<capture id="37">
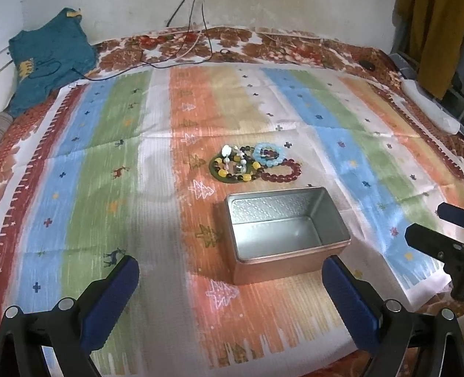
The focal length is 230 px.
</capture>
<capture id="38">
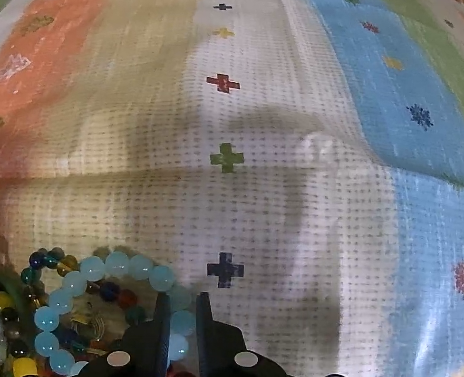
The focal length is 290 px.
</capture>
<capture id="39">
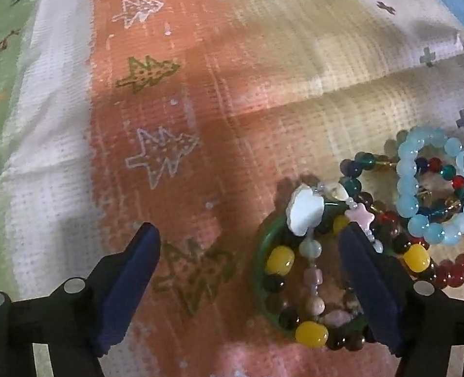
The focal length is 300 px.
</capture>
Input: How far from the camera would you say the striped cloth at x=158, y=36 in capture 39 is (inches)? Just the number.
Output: 7.4
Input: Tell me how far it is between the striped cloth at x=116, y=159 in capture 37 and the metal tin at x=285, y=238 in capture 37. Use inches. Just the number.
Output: 13.0
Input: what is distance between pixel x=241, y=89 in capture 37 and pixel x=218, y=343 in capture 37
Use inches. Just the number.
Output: 23.5
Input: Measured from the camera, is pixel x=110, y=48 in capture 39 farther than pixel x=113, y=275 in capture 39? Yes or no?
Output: yes
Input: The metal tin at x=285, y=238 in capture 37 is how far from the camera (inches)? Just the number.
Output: 12.2
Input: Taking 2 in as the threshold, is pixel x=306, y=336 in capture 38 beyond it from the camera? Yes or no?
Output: yes
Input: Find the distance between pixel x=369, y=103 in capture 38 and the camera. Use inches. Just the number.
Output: 6.9
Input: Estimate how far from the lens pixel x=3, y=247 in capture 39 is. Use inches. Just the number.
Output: 5.6
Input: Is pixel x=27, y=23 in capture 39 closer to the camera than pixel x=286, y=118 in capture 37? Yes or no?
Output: yes
